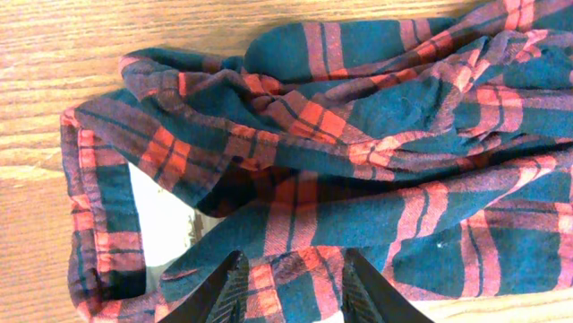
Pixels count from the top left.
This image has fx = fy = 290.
Query: Verify: the spot at column 171, row 18 has smaller depth from the camera than the spot at column 430, row 213. Write 1 for yes and 0 for no.
Result: 0
Query: Which one is more distant from the lens: the spot at column 233, row 267 or the spot at column 160, row 131?
Result: the spot at column 160, row 131
Query: For this image, determine the depth of the spot at column 69, row 148.
Result: 0.192 m
Query: What distance separates the spot at column 293, row 265 from the camera?
Result: 0.179 m
